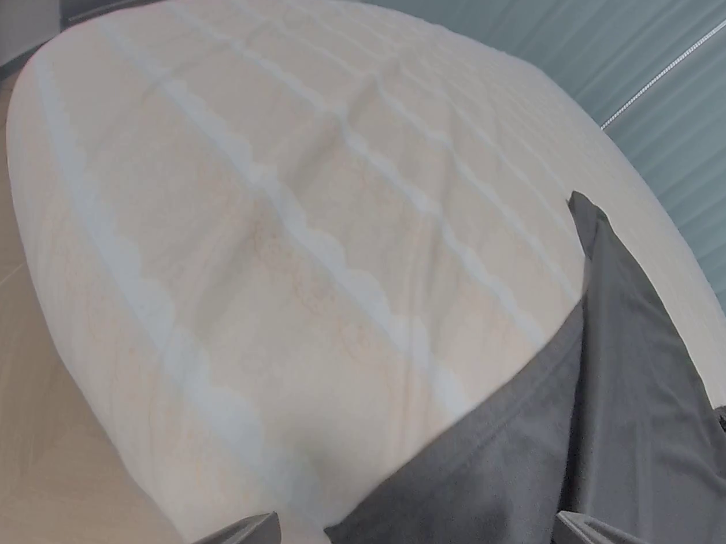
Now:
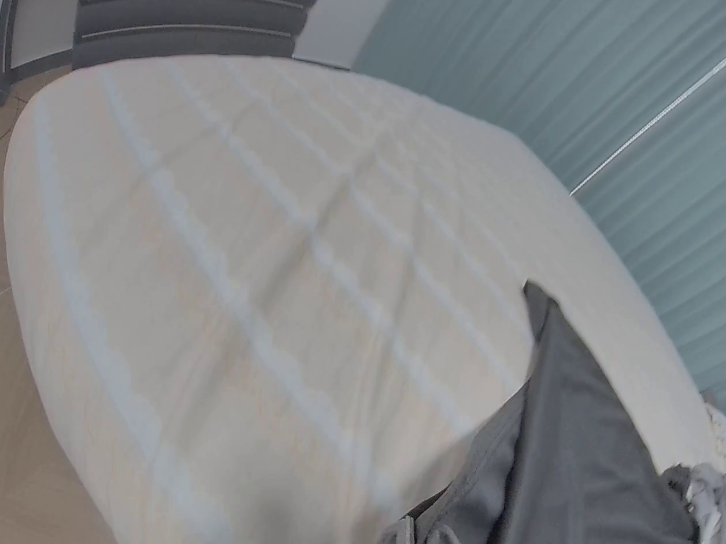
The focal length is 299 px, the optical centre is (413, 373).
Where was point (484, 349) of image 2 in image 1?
[538, 250]
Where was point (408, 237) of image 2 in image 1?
[445, 136]
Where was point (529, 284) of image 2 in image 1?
[575, 196]
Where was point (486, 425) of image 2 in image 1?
[549, 327]
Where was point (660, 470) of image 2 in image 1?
[713, 405]
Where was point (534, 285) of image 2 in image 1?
[581, 197]
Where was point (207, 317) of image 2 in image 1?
[231, 198]
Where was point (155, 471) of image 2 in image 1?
[167, 365]
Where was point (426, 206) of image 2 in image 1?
[459, 113]
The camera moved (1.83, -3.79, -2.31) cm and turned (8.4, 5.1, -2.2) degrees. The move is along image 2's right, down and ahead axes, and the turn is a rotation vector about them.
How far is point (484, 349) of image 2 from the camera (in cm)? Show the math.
Match in image 1: (538, 250)
Lens distortion: too large to triangulate
Estimated depth ≈ 25.3 cm
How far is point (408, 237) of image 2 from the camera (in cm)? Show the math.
Match in image 1: (445, 136)
Lens distortion: too large to triangulate
Estimated depth ≈ 25.7 cm
